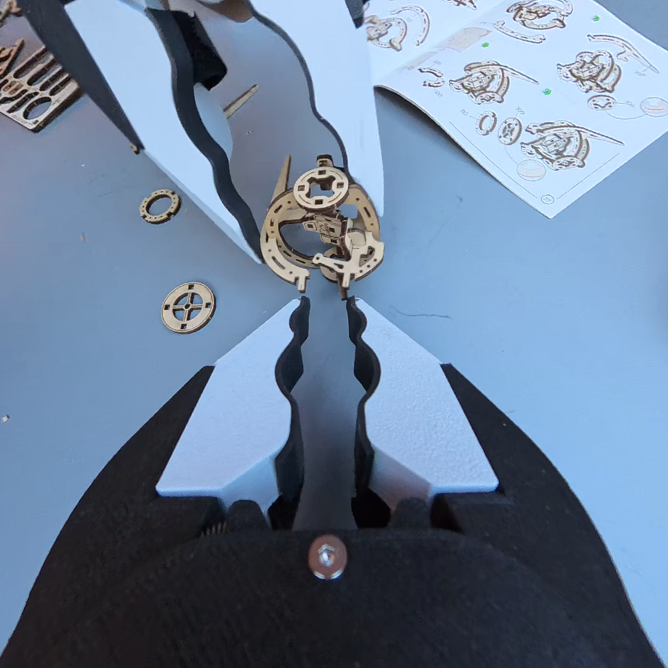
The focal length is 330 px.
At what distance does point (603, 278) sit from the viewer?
154 mm

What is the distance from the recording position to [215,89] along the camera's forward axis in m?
0.246

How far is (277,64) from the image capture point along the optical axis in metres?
0.246

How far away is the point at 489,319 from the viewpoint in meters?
0.155

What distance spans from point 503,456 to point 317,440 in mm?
90

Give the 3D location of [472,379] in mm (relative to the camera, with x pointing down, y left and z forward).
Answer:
(20, -62, 146)

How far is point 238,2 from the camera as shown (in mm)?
131

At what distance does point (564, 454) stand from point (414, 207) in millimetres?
138

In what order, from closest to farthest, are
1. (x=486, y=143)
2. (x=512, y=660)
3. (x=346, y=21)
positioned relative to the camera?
(x=512, y=660) < (x=346, y=21) < (x=486, y=143)

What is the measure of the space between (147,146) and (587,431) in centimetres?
20.5

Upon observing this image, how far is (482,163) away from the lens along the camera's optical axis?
0.184 m

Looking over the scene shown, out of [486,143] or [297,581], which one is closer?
[297,581]

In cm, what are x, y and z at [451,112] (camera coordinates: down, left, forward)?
(-13.2, -7.0, 19.3)

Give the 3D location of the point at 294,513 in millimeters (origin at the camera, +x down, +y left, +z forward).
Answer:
(74, 16, 137)

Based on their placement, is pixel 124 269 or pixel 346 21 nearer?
pixel 346 21

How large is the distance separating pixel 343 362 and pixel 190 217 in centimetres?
13.5

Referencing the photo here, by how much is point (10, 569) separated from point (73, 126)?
0.956 ft

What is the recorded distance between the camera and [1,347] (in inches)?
7.34

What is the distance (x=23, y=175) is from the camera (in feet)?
0.783

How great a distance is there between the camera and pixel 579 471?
0.128 meters

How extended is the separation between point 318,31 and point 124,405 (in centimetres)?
17.5

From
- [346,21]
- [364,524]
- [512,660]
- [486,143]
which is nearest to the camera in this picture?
[512,660]

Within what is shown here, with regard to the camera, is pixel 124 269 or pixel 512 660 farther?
pixel 124 269
